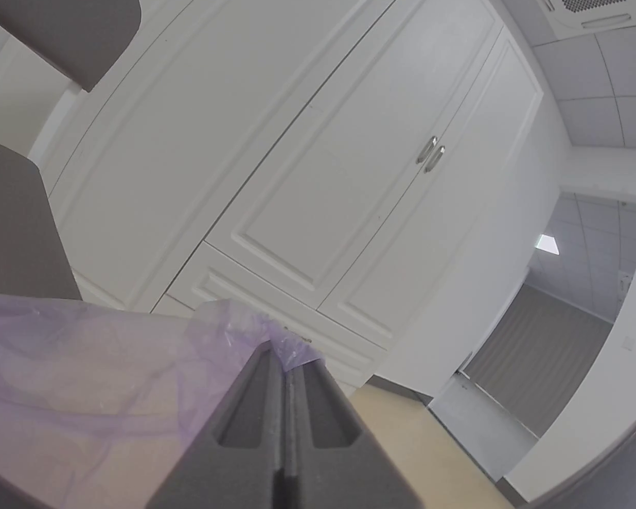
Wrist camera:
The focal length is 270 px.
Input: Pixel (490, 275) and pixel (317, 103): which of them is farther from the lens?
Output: pixel (490, 275)
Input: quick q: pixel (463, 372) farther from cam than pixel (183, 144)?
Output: yes
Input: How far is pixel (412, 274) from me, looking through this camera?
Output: about 915 millimeters
